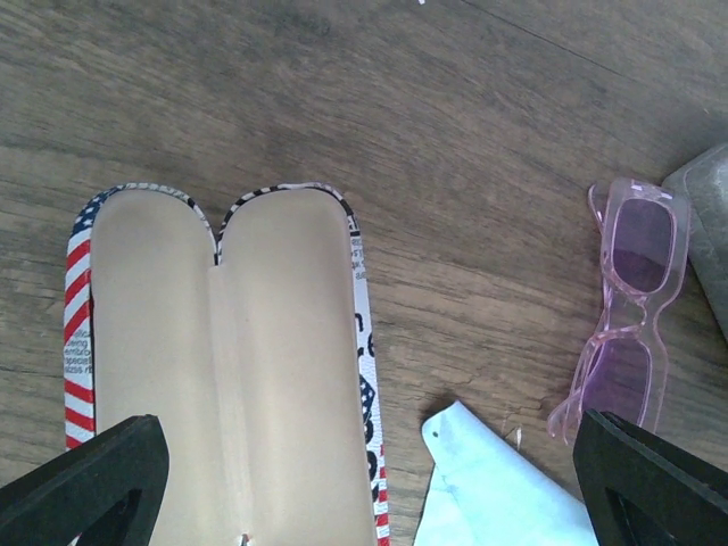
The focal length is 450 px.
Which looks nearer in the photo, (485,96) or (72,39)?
(72,39)

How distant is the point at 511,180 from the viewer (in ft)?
0.773

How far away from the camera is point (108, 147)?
0.584ft

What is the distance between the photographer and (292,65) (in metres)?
0.203

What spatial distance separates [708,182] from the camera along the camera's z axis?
0.240 metres

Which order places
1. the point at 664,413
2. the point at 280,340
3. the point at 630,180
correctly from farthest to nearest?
the point at 664,413 > the point at 630,180 > the point at 280,340

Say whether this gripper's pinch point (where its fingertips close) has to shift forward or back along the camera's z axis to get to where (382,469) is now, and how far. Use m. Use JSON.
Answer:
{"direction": "forward", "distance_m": 0.066}

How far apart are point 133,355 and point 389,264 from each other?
0.373 feet

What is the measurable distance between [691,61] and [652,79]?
37 millimetres

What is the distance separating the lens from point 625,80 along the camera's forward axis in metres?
0.264

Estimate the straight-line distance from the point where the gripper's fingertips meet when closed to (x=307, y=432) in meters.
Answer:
0.087

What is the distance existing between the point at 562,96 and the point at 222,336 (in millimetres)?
221

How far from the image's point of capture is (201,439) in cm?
17.4

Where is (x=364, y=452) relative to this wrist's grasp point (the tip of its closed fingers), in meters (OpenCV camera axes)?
(-0.002, 0.027, 0.061)

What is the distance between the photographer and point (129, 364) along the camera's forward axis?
155 millimetres

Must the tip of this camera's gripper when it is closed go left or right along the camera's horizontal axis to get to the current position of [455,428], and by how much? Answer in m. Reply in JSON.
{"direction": "right", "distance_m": 0.041}

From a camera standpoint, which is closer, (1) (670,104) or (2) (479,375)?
(2) (479,375)

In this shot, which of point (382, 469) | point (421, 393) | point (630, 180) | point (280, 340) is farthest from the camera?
point (630, 180)

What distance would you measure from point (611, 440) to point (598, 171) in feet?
0.704

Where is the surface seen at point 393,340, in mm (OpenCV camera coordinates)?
(12, 30, 211)

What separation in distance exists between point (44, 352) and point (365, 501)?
13.2 cm

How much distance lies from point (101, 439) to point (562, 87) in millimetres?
269

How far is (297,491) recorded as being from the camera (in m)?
0.176

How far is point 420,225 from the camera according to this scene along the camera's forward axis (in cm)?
21.8

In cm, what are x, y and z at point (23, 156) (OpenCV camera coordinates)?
(-13.3, -4.6, 16.9)

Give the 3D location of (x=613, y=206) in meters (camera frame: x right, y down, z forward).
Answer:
(0.130, -0.037, 0.234)
